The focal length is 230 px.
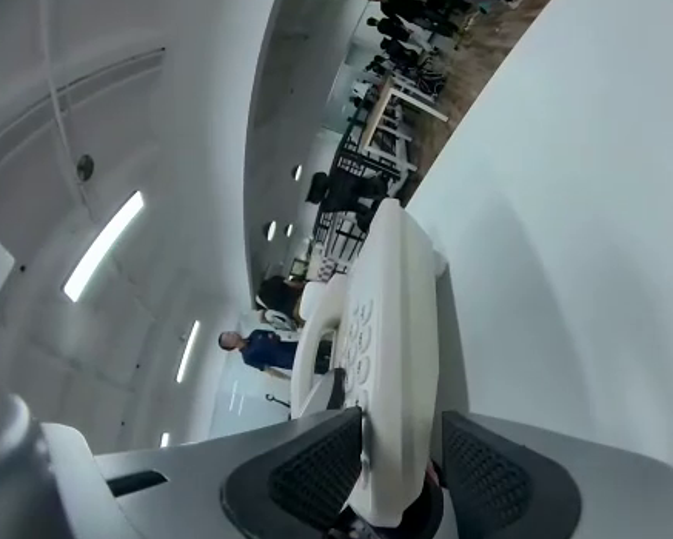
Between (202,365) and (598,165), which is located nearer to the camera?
(598,165)

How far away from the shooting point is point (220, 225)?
12.854ft

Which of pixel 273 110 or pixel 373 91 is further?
pixel 273 110

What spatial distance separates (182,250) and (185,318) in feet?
5.25

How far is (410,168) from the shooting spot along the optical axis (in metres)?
2.63

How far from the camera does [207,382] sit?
4519mm

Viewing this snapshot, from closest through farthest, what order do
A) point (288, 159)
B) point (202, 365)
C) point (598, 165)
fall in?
point (598, 165) → point (202, 365) → point (288, 159)

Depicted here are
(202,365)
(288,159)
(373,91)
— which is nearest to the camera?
(373,91)

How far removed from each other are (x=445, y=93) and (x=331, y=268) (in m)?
2.71

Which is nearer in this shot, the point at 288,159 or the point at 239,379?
the point at 239,379

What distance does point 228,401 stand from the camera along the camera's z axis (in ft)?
14.65

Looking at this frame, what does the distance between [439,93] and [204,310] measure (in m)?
6.16

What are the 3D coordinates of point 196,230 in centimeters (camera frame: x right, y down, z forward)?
(-247.4, -71.2, 401.6)

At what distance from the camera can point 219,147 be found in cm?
287.2

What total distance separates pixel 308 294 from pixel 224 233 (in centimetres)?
419.8

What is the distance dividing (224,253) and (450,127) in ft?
13.69

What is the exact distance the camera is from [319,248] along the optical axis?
3.27m

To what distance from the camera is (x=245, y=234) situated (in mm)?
4095

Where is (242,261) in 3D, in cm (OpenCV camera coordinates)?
(-182.0, -18.1, 456.8)

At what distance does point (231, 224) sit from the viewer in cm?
386.7

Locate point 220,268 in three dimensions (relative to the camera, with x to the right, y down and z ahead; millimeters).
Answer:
(-2384, -49, 4798)

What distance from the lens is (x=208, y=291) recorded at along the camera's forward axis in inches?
217.76

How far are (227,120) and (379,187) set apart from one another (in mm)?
2024
